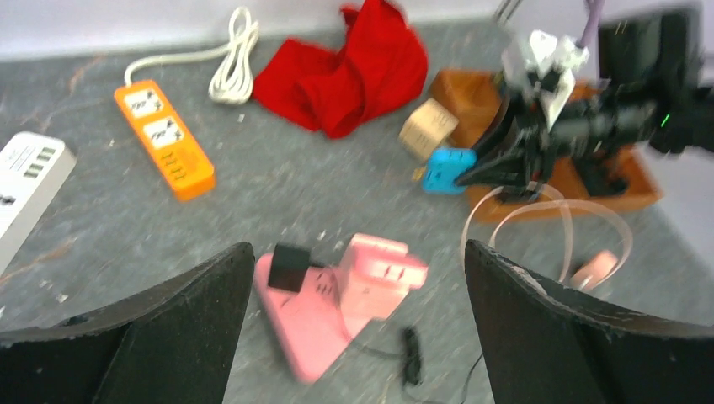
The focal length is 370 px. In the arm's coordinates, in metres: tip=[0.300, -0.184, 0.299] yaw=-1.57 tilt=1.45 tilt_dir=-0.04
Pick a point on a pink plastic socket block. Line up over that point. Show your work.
Pink plastic socket block: pixel (316, 332)
Spot straight below the gripper: (291, 351)
Gap right in the picture: about 0.022 m
Gap up in the picture: about 0.019 m
Picture right, in the arm's axes = (cos(yaw), sin(yaw)) = (cos(-1.57), sin(-1.57)) = (0.001, -1.000)
Picture up, in the arm's axes = (-sin(yaw), cos(yaw)) = (1.000, 0.001)
Move = gap right * picture right + gap up * picture up = 0.022 * (0.001, -1.000) + 0.019 * (1.000, 0.001) = (0.019, -0.022) m
Target = tip + move = (0.300, -0.184) + (0.019, -0.022) = (0.319, -0.206) m
Distance to move = sqrt(0.019^2 + (-0.022)^2) = 0.029 m
Lined up already (within 0.02 m)? 0.029 >= 0.02, so no
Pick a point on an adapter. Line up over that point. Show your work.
Adapter: pixel (38, 160)
Spot straight below the gripper: (291, 351)
Gap right in the picture: about -0.277 m
Gap up in the picture: about 0.176 m
Picture right, in the arm's axes = (cos(yaw), sin(yaw)) = (cos(-1.57), sin(-1.57)) = (0.001, -1.000)
Picture up, in the arm's axes = (-sin(yaw), cos(yaw)) = (1.000, 0.001)
Move = gap right * picture right + gap up * picture up = -0.277 * (0.001, -1.000) + 0.176 * (1.000, 0.001) = (0.176, 0.277) m
Target = tip + move = (0.300, -0.184) + (0.176, 0.277) = (0.476, 0.093) m
Distance to move = sqrt(0.176^2 + 0.277^2) = 0.328 m
Lined up already (within 0.02 m)? 0.328 >= 0.02, so no
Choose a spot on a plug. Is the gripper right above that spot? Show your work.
Plug: pixel (450, 162)
Spot straight below the gripper: (291, 351)
Gap right in the picture: about 0.148 m
Gap up in the picture: about 0.192 m
Picture right, in the arm's axes = (cos(yaw), sin(yaw)) = (cos(-1.57), sin(-1.57)) = (0.001, -1.000)
Picture up, in the arm's axes = (-sin(yaw), cos(yaw)) = (1.000, 0.001)
Move = gap right * picture right + gap up * picture up = 0.148 * (0.001, -1.000) + 0.192 * (1.000, 0.001) = (0.192, -0.148) m
Target = tip + move = (0.300, -0.184) + (0.192, -0.148) = (0.492, -0.332) m
Distance to move = sqrt(0.192^2 + (-0.148)^2) = 0.242 m
Lined up (within 0.02 m)? 0.242 >= 0.02, so no
